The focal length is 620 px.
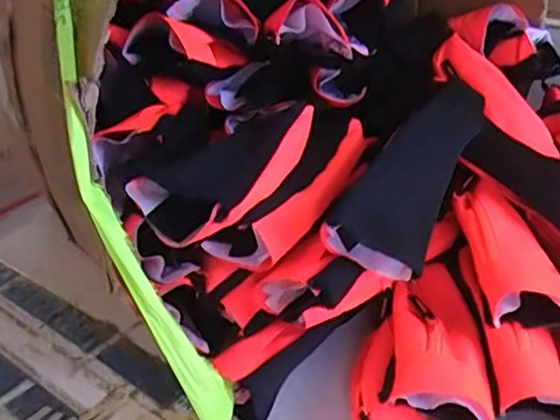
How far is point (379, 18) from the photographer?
85.9cm

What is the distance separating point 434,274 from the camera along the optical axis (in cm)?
66.5

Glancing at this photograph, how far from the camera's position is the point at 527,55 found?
78.1 centimetres

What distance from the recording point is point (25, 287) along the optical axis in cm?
84.0

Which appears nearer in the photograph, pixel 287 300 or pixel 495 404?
pixel 495 404

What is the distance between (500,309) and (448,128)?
18.1 centimetres

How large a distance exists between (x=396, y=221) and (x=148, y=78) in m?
0.315

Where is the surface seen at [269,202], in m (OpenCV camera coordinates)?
(-0.010, -0.007, 0.585)

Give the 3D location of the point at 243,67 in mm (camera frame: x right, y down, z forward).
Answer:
(-42, -163, 717)

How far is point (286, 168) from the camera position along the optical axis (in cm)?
61.4

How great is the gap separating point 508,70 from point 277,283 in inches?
17.98

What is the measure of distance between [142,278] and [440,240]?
332 mm

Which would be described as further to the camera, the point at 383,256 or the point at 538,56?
the point at 538,56

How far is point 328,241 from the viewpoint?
0.556 meters

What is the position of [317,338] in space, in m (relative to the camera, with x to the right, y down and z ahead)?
(0.037, 0.127, 0.618)

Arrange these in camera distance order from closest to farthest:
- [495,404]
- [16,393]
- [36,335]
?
1. [495,404]
2. [16,393]
3. [36,335]

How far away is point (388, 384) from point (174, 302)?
219mm

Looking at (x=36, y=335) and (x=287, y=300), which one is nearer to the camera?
(x=287, y=300)

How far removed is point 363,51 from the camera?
29.42 inches

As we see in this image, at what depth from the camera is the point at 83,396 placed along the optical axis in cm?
65.1

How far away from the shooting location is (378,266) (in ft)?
1.829

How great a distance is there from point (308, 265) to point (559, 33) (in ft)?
1.845

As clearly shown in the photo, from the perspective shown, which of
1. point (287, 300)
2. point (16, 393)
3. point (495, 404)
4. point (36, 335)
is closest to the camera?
point (495, 404)
